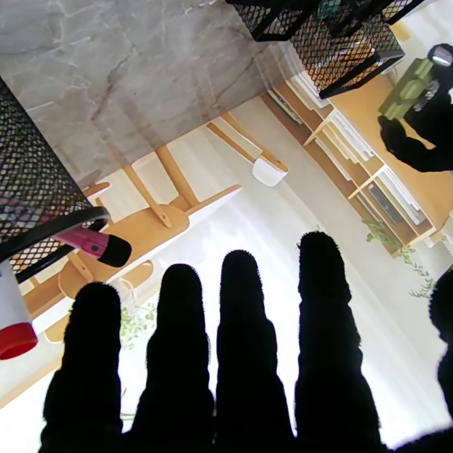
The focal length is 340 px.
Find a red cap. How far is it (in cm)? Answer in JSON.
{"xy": [12, 340], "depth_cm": 11.6}
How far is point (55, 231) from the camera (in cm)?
13.5
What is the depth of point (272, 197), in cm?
51.0
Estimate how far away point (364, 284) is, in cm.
50.1
